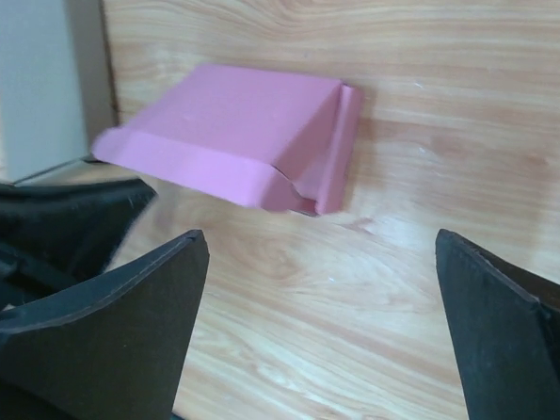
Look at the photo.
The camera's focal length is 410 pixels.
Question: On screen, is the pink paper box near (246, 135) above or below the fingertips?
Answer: above

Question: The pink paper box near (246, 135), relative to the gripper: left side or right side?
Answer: left

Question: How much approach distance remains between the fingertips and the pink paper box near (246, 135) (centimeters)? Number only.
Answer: 8.5

